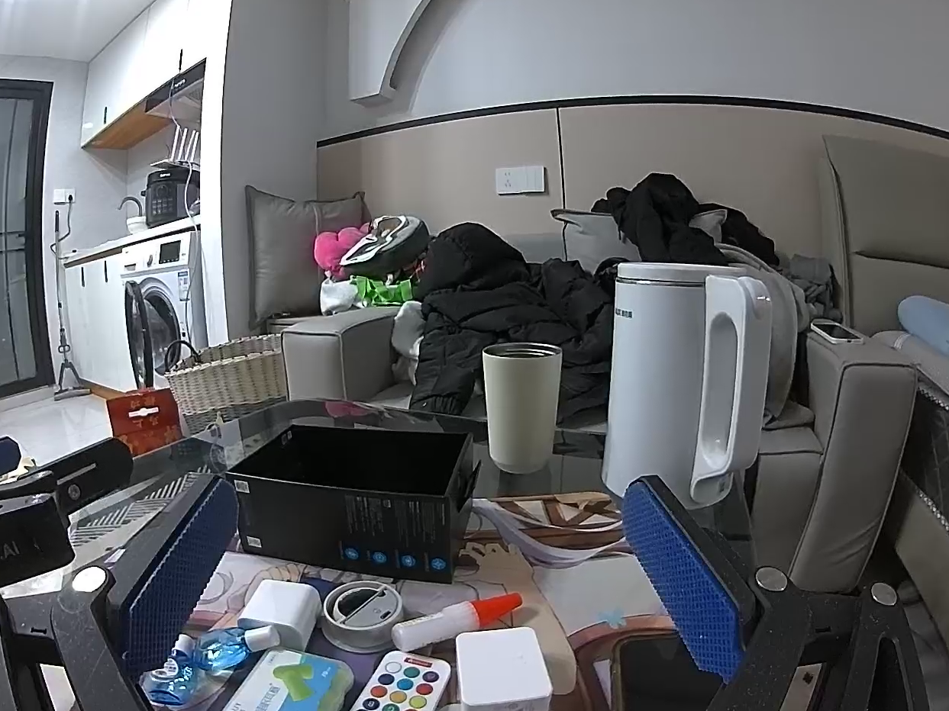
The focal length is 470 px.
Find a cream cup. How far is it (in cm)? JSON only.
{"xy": [520, 405], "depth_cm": 46.2}
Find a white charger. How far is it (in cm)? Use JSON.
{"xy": [279, 611], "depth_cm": 23.8}
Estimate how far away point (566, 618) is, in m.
0.257
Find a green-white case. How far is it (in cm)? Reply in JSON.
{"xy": [283, 710], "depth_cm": 17.1}
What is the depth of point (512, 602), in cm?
26.1
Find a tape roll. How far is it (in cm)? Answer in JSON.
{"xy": [361, 612], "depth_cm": 25.3}
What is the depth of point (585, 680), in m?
0.203
